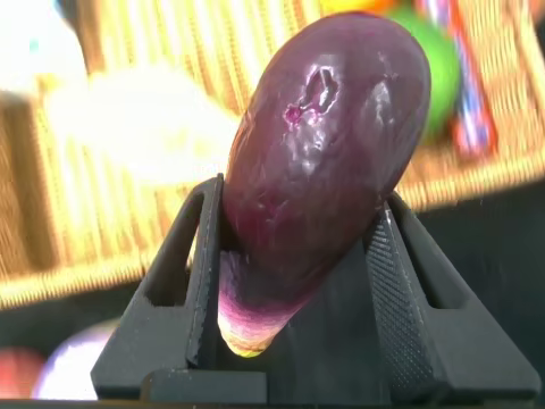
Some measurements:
What's the range from the camera to the spot at (403, 376) (millimeters)? Leave out the unit.
83
Which sits further from the lens, the spot at (6, 376) or the purple eggplant located at (317, 159)?
spot at (6, 376)
What's the 3D distance the purple eggplant located at (317, 159) to the spot at (497, 81) (millimeters)? Leave out the unit.
233
Could you estimate how far the spot at (266, 40) is from the camera (millimeters)? Leave out the unit.
305
Which object has the greater depth, the spot at (275, 88) or the spot at (497, 81)?
spot at (497, 81)
Depth of the spot at (400, 316) from the viewer (millimeters)? Leave out the unit.
87
Judge whether the spot at (433, 335) lies more than 60 millimetres away from the camera. Reply YES or NO.
YES
